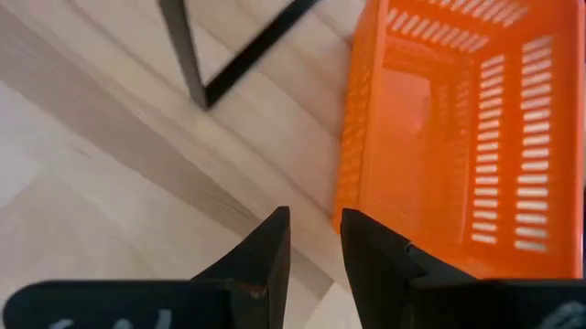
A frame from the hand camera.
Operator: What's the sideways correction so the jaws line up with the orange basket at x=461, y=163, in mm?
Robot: That's 99 millimetres to the right.
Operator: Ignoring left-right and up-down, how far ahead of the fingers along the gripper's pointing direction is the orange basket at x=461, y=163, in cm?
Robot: Estimated 8.6 centimetres.
